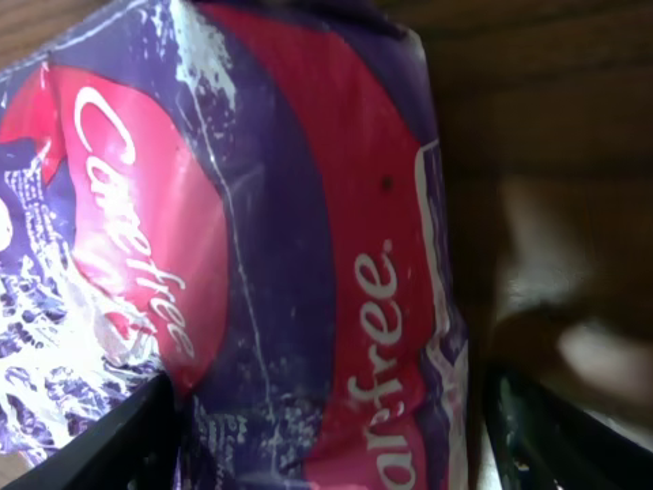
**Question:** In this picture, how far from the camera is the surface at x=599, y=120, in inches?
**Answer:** It's about 3in away.

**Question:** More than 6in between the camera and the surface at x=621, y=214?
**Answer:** no

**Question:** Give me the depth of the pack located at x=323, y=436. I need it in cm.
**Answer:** It's 7cm away.

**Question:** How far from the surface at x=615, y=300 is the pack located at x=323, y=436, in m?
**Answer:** They're about 0.06m apart.

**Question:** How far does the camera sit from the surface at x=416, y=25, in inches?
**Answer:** The depth is 3in.

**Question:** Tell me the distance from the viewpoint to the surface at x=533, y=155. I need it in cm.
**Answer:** Its depth is about 8cm.

